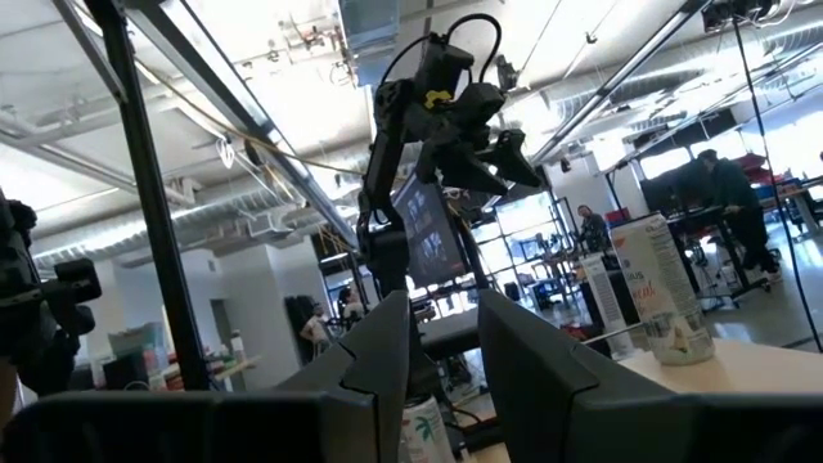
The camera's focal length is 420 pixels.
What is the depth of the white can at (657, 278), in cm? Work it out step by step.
True span ≈ 15.2 cm
Endpoints: (636, 222), (689, 362)
Span in the image = √((689 − 636)² + (362 − 222)²) = 150 px
Distance = focal length × true span / span in the image = 420 × 15.2 / 150 = 42.6 cm
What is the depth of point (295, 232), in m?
5.208
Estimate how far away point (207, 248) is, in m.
5.083
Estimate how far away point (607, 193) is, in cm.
495.9
